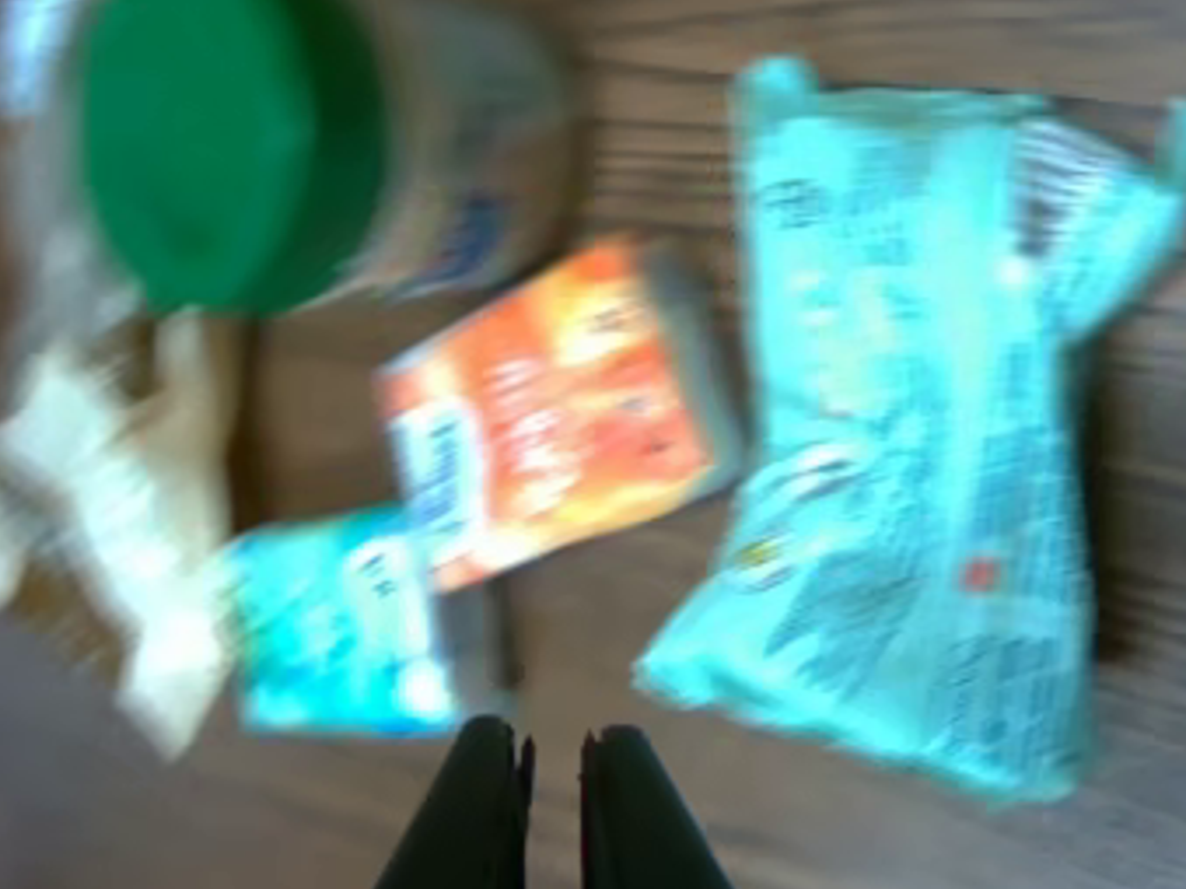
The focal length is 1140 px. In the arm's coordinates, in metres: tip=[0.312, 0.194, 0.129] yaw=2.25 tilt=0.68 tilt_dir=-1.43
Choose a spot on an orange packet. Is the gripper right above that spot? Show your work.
Orange packet: at (561, 421)
Spot straight below the gripper: (953, 534)
Error right in the picture ≈ -0.079 m
Error up in the picture ≈ 0.010 m
Picture right, in the arm's axes = (cos(yaw), sin(yaw)) = (cos(2.25), sin(2.25)) = (-0.628, 0.778)
Picture up, in the arm's axes = (-sin(yaw), cos(yaw)) = (-0.778, -0.628)
Move = error right × picture right + error up × picture up = -0.079 × (-0.628, 0.778) + 0.010 × (-0.778, -0.628) = (0.042, -0.068) m
New position = tip + move = (0.312, 0.194) + (0.042, -0.068) = (0.354, 0.126) m
Distance to move = √(0.042² + (-0.068)²) = 0.080 m
Lined up (within 0.02 m)? 0.080 ≥ 0.02, so no
